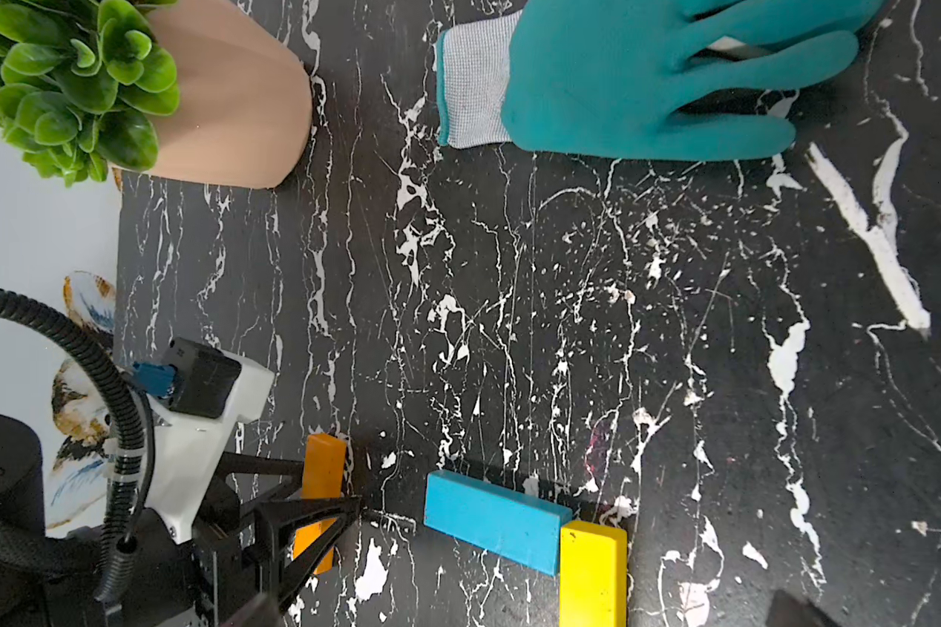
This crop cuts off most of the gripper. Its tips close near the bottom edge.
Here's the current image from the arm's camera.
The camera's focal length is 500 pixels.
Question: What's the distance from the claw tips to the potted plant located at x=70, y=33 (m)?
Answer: That's about 0.352 m.

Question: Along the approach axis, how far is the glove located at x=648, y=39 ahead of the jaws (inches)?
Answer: 7.7 in in the pointing direction.

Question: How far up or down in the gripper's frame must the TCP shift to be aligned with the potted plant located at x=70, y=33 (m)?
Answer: Go 0.104 m up.

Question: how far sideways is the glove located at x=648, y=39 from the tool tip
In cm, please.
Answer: My estimate is 5.1 cm right.

